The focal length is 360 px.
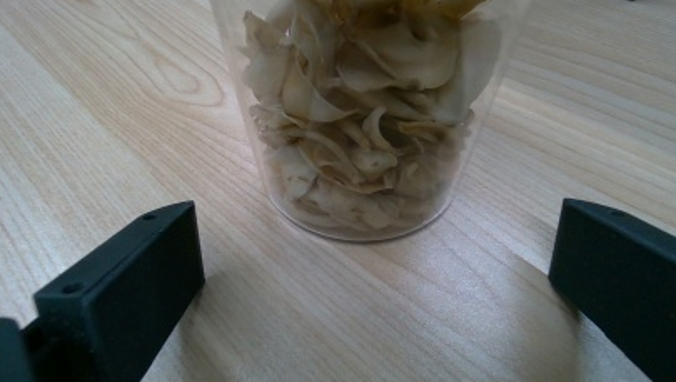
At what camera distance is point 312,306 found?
0.330 ft

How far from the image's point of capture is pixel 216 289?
10.3 cm

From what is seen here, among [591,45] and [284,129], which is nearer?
[284,129]

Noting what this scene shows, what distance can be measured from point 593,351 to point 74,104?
20.0cm

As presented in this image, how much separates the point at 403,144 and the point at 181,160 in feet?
0.28

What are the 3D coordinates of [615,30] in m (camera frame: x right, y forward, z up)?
(0.145, 0.186, 0.084)

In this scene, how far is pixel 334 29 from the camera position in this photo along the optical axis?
65mm

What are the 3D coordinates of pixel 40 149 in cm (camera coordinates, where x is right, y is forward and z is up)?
(-11.1, 13.6, 1.6)

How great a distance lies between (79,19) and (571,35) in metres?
0.26

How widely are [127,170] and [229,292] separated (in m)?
0.06

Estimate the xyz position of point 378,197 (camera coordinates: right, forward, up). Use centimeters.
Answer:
(1.1, 9.8, -0.2)

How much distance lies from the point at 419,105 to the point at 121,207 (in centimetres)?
10.2

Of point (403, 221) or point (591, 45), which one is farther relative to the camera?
point (591, 45)

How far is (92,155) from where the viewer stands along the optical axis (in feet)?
0.44

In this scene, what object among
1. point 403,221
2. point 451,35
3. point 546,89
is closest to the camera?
point 451,35

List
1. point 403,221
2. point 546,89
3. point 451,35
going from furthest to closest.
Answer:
point 546,89, point 403,221, point 451,35

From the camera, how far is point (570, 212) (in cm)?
8.1

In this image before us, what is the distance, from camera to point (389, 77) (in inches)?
2.80

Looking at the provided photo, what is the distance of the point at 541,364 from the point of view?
0.09 m

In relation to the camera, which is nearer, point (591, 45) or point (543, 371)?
point (543, 371)

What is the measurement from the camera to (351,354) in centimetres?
9.3

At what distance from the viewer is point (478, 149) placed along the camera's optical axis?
0.14 metres

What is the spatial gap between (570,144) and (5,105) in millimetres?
227
